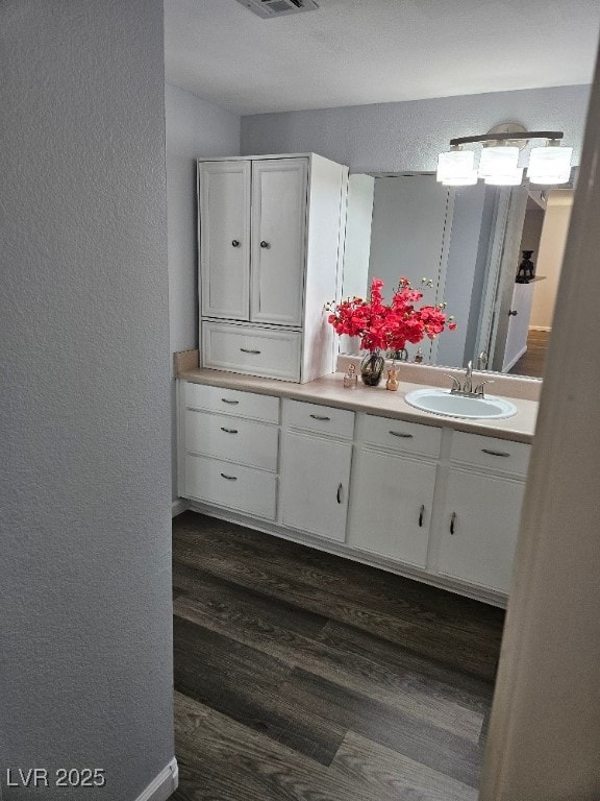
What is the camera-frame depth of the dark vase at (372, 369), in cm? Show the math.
Opposite edges: (375, 351), (370, 387)
True span parallel to the image plane: about 18.2 cm
Apparent span = sqrt((375 - 370)^2 + (387 - 351)^2) = 36 px
Focal length: about 530 px
Distance = focal length * true span / apparent span = 530 * 18.2 / 36 = 267.9 cm
